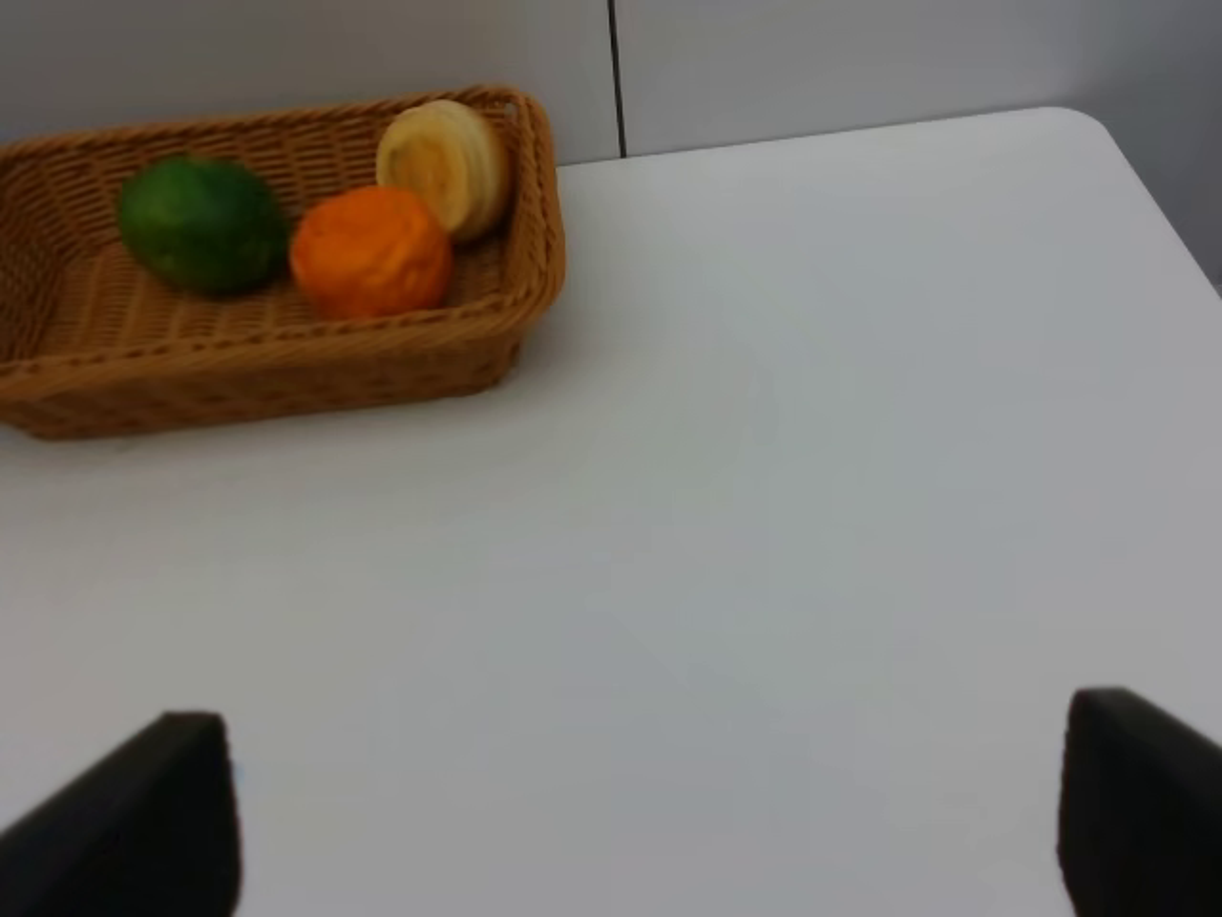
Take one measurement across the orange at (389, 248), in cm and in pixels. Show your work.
Real size: about 7.5 cm
Edge pixels: (293, 265), (447, 239)
Size in pixels = sqrt((447 - 293)^2 + (265 - 239)^2) = 156 px
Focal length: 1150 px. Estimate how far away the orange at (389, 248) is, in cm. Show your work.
Distance from the camera = focal length * real size / size in pixels = 1150 * 7.5 / 156 = 55.3 cm
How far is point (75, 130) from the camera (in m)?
0.630
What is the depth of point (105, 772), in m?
0.103
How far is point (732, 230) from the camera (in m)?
0.628
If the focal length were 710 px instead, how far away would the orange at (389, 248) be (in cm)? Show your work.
Distance from the camera = focal length * real size / size in pixels = 710 * 7.5 / 156 = 34.1 cm
